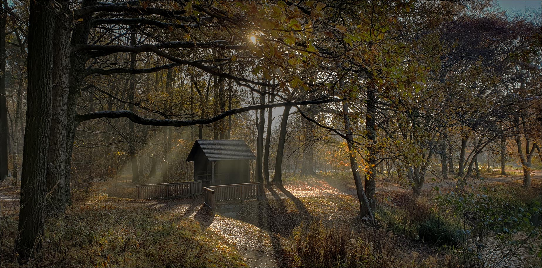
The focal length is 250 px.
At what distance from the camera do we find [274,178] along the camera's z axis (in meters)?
20.2

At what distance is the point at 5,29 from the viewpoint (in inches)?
410

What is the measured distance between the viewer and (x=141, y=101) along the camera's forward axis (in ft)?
28.8

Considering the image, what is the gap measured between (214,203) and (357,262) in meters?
6.83

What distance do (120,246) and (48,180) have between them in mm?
2218

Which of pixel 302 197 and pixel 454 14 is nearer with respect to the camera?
pixel 454 14

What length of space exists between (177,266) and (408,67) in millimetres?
5633

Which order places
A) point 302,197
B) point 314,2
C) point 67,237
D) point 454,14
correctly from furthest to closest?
point 302,197 → point 454,14 → point 67,237 → point 314,2

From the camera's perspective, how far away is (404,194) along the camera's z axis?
1576 centimetres

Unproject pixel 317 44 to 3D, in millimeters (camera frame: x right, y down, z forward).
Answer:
(978, -1868, 5109)

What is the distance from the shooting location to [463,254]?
205 inches

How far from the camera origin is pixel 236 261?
561cm

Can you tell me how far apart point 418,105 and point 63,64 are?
7.78 m

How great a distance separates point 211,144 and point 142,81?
604cm

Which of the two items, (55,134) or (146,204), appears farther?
(146,204)

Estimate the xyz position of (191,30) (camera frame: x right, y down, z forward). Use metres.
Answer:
(-1.48, -1.93, 4.57)

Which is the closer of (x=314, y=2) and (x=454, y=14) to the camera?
(x=314, y=2)

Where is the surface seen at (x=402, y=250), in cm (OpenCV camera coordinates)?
(400, 355, 748)

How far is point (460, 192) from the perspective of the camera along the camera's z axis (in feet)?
21.3

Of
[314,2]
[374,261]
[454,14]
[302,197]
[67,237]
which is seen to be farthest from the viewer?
[302,197]

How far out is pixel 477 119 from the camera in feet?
28.2

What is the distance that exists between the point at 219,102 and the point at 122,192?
28.6 feet

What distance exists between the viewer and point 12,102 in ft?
72.9
